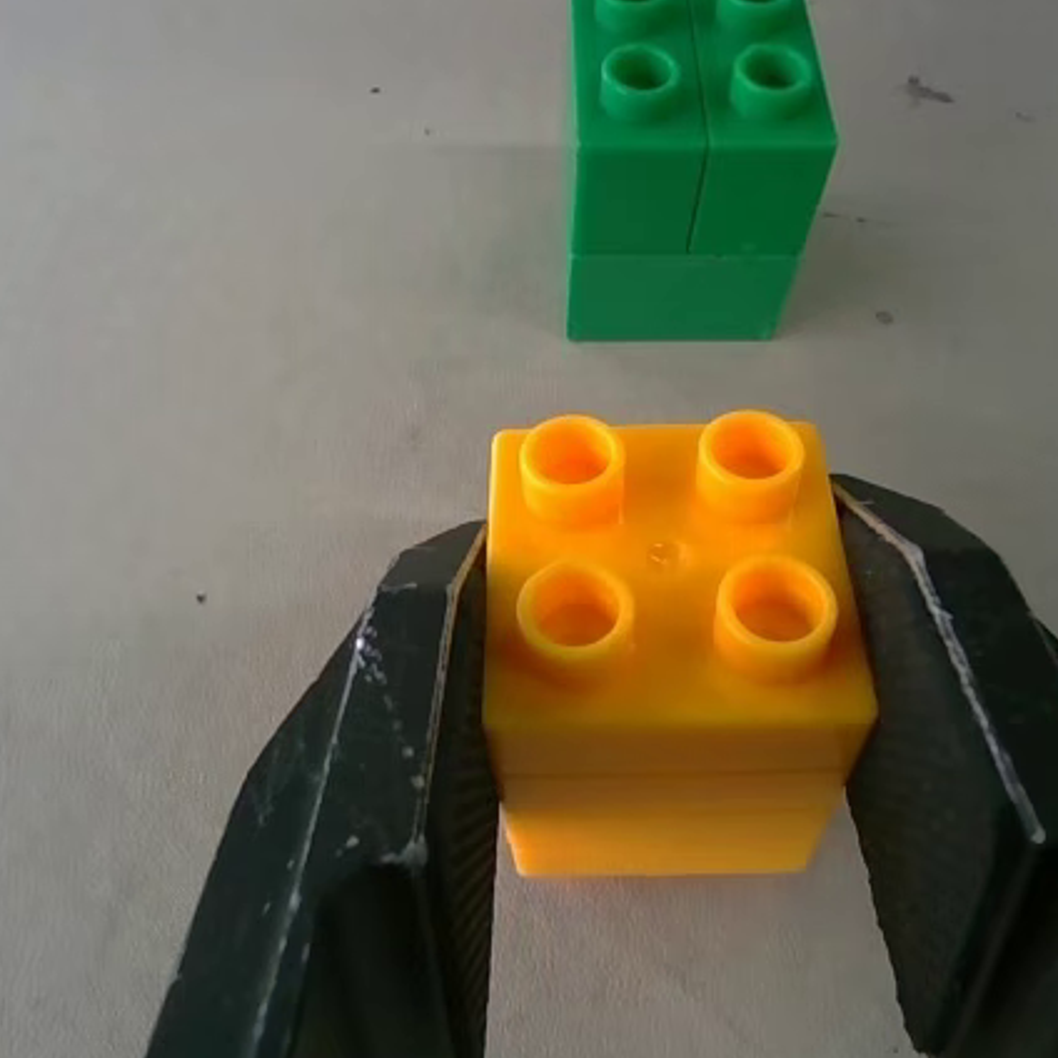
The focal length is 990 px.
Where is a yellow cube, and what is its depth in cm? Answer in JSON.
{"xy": [672, 647], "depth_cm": 8.0}
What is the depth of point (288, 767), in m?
0.069
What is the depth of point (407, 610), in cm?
8.1
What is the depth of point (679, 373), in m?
0.126
